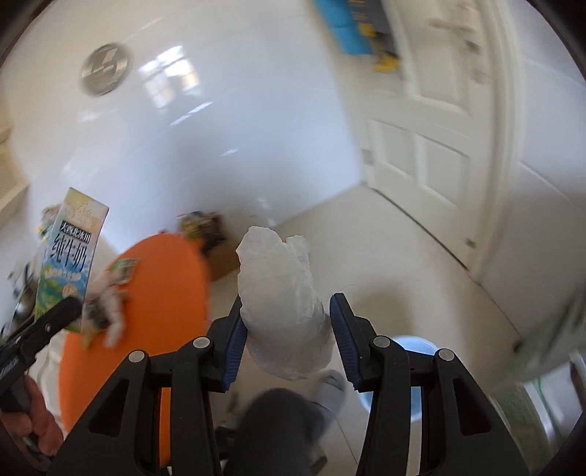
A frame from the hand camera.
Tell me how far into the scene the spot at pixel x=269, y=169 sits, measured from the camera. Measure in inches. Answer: 51.5 inches
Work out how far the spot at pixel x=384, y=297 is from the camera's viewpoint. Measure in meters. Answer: 0.920 meters
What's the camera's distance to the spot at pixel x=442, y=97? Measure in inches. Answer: 19.9 inches
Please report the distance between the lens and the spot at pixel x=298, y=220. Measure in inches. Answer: 58.2 inches
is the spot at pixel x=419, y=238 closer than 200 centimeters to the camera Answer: Yes
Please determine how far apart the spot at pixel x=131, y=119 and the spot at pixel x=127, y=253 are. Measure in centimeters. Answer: 87.0 centimeters
